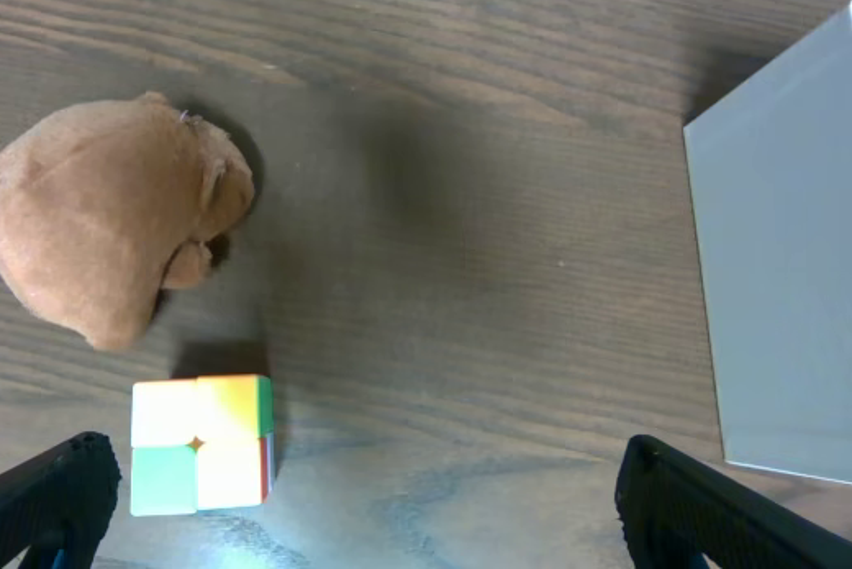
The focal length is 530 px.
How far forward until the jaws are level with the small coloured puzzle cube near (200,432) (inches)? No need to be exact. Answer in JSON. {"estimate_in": 3}
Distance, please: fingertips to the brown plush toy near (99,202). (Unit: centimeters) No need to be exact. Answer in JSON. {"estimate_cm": 15}
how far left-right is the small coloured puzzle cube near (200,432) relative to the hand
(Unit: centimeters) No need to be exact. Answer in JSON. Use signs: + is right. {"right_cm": -6}
